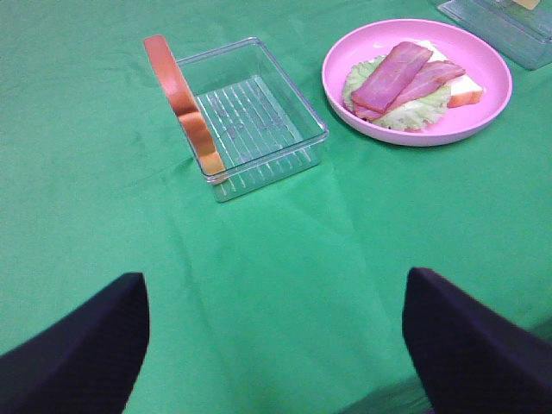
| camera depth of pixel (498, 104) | 46.6 cm. |
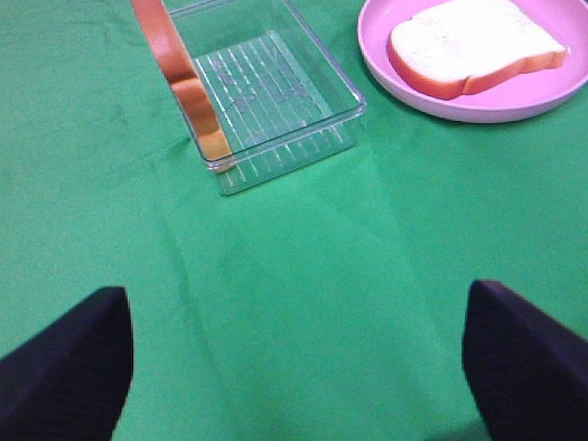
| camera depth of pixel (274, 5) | 51.5 cm. |
